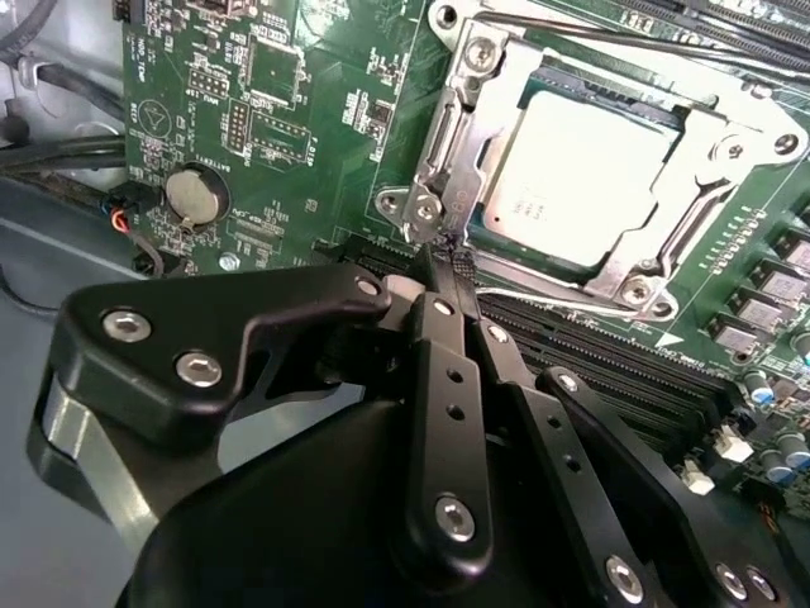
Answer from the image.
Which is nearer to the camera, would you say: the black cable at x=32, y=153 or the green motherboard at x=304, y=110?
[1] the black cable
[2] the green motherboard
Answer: 2
